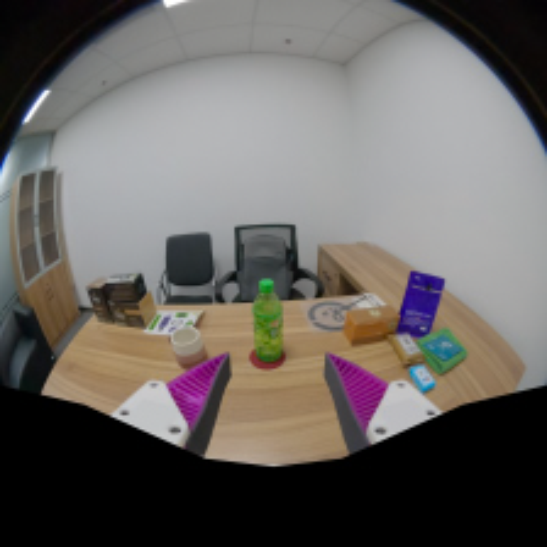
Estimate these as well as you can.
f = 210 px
[INFO] the round plate at (330, 316) distance from lens: 0.667 metres
[INFO] the wooden table at (274, 411) distance from lens: 0.354 metres
[INFO] the purple box at (423, 301) distance from lens: 0.505 metres
[INFO] the spot at pixel (216, 230) distance from lens: 1.667 metres
[INFO] the orange box at (369, 323) distance from lens: 0.505 metres
